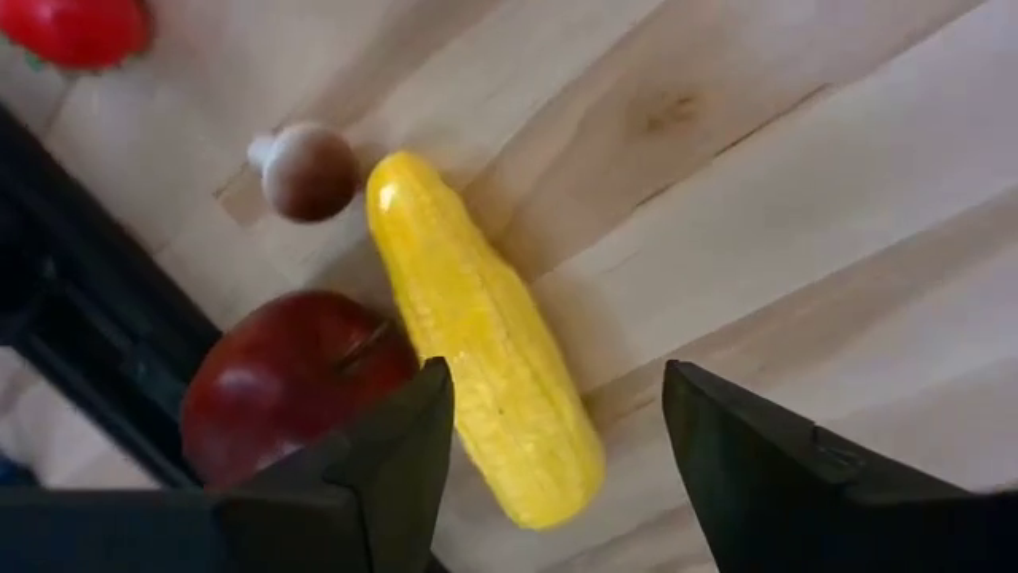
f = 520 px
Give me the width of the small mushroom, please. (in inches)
1.1 in
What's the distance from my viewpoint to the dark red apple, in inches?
5.7 in
